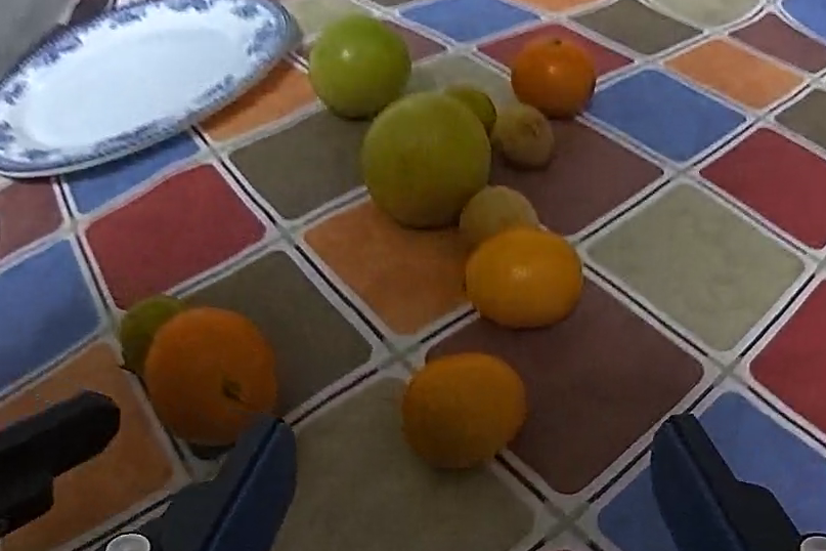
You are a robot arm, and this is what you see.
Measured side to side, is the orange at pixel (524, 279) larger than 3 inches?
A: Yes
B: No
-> B: No
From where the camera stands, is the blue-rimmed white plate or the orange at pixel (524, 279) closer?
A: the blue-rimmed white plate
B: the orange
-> B: the orange
